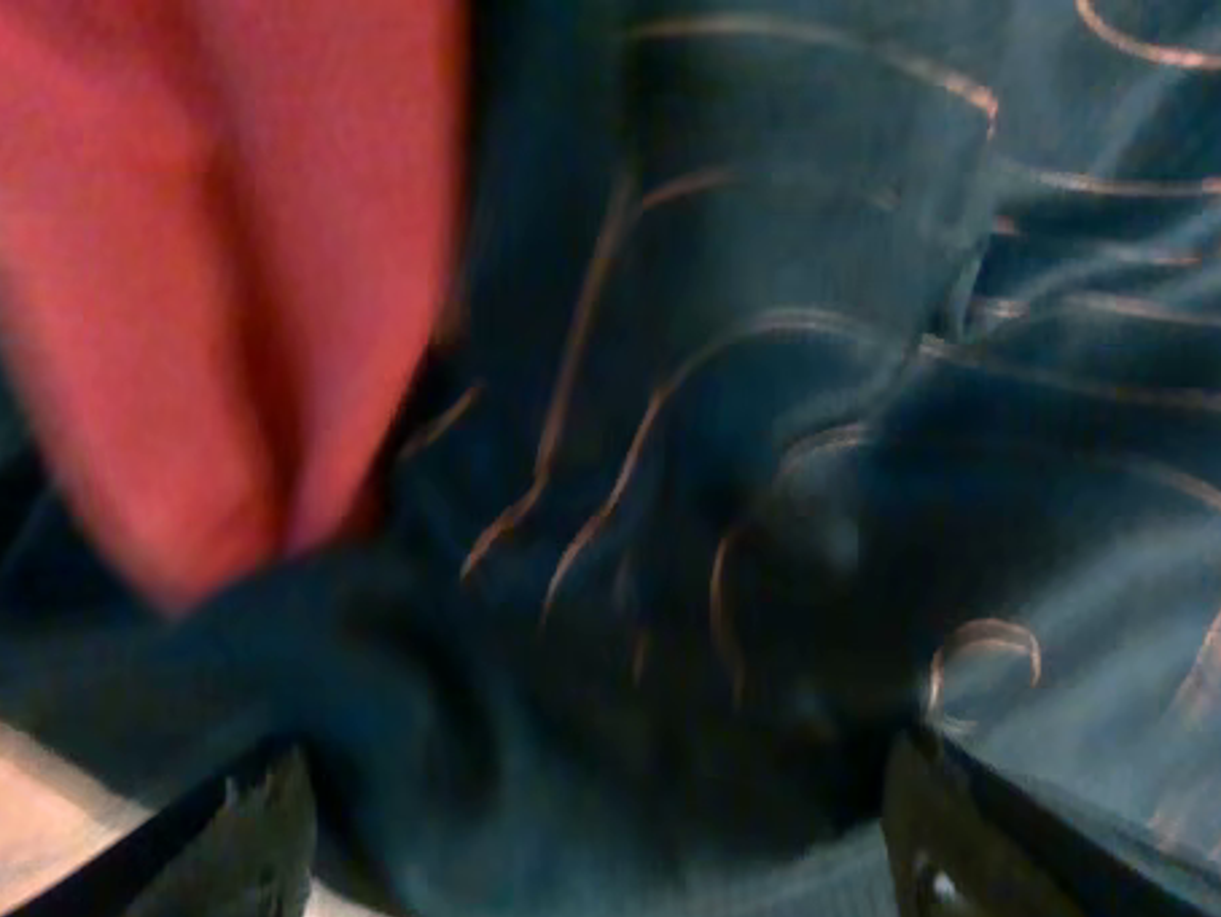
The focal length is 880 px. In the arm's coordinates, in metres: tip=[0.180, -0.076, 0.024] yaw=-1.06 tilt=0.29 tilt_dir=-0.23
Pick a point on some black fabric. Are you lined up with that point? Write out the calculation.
Black fabric: at (942, 385)
Spot straight below the gripper: (579, 769)
Error right in the picture: about 0.039 m
Error up in the picture: about 0.045 m
Picture right, in the arm's axes = (cos(yaw), sin(yaw)) = (cos(-1.06), sin(-1.06)) = (0.489, -0.872)
Picture up, in the arm's axes = (-sin(yaw), cos(yaw)) = (0.872, 0.489)
Move = error right * picture right + error up * picture up = 0.039 * (0.489, -0.872) + 0.045 * (0.872, 0.489) = (0.058, -0.012) m
New position = tip + move = (0.180, -0.076) + (0.058, -0.012) = (0.238, -0.088) m
Length of the move = sqrt(0.058^2 + (-0.012)^2) = 0.059 m
Lined up (within 0.02 m)? 0.059 >= 0.02, so no
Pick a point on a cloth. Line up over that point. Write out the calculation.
Cloth: at (106, 116)
Spot straight below the gripper: (579, 769)
Error right in the picture: about -0.046 m
Error up in the picture: about 0.071 m
Picture right, in the arm's axes = (cos(yaw), sin(yaw)) = (cos(-1.06), sin(-1.06)) = (0.489, -0.872)
Picture up, in the arm's axes = (-sin(yaw), cos(yaw)) = (0.872, 0.489)
Move = error right * picture right + error up * picture up = -0.046 * (0.489, -0.872) + 0.071 * (0.872, 0.489) = (0.039, 0.075) m
New position = tip + move = (0.180, -0.076) + (0.039, 0.075) = (0.219, -0.001) m
Length of the move = sqrt(0.039^2 + 0.075^2) = 0.085 m
Already lined up (within 0.02 m)? 0.085 >= 0.02, so no
